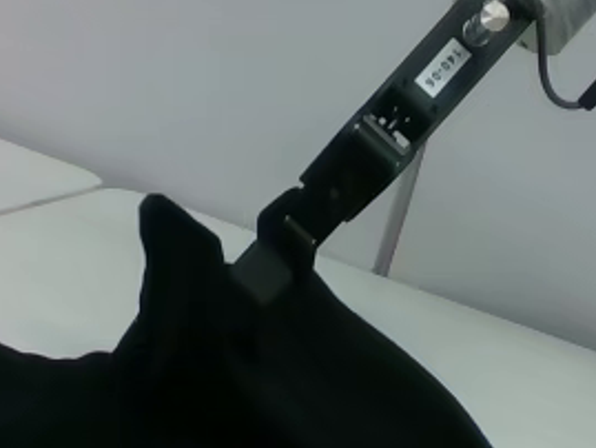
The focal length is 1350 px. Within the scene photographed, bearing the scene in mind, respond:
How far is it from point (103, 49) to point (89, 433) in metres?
0.478

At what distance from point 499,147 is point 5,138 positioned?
14.18 inches

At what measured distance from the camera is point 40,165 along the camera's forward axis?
0.942m

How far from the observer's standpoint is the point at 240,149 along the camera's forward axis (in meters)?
0.933

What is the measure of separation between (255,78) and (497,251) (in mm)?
200

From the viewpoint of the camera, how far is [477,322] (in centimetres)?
86.3

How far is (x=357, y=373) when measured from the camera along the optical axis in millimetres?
547

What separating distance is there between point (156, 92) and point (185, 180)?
65mm

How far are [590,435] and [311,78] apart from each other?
323mm

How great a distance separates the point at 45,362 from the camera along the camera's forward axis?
0.585m

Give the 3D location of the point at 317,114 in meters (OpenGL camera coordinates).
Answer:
(0.013, 0.074, -0.912)

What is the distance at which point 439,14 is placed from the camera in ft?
2.882

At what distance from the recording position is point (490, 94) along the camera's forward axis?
877 millimetres

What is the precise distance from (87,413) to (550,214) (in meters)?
0.427

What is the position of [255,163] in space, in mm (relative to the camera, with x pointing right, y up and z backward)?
(-29, 42, -931)

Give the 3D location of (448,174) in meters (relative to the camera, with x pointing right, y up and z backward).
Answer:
(0.099, 0.033, -0.893)

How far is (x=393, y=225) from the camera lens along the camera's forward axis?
0.909 meters

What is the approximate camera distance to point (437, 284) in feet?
2.972
